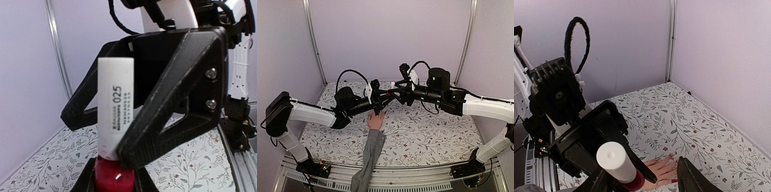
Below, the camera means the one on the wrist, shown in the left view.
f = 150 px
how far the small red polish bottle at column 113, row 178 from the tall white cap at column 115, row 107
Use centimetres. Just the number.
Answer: 3
